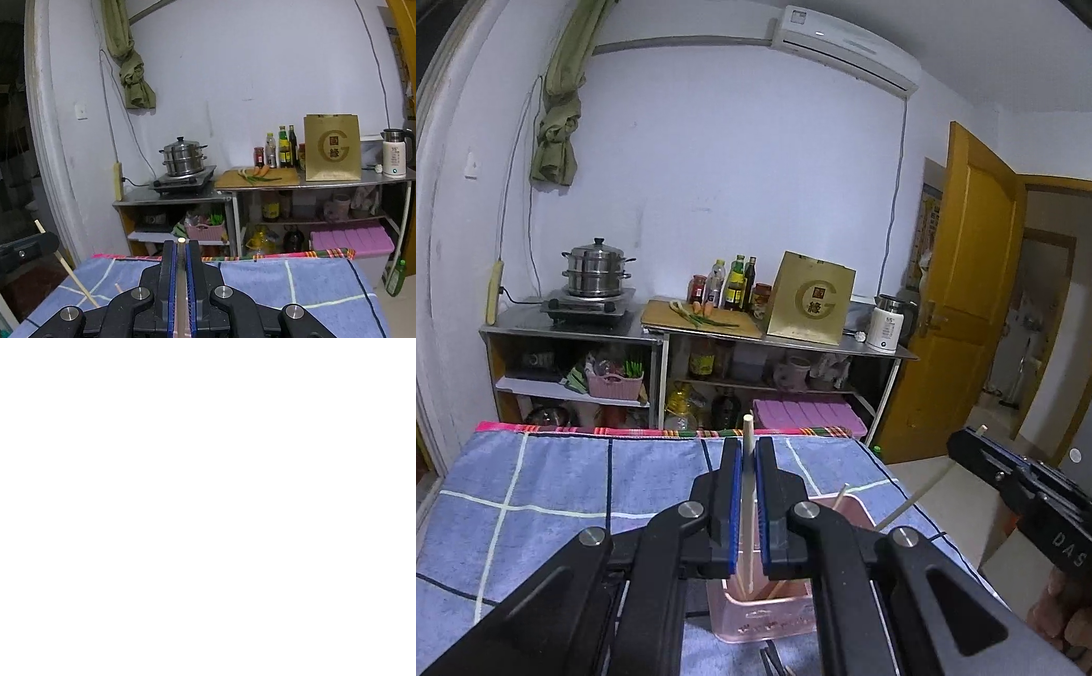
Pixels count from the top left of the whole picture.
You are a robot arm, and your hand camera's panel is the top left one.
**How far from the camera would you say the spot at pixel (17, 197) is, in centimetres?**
250

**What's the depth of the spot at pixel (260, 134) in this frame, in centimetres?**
150

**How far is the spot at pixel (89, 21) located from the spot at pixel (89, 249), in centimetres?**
150

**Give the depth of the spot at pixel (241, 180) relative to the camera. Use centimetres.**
121

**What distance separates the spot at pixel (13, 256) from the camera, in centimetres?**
10

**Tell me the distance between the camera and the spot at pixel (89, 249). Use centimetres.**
114

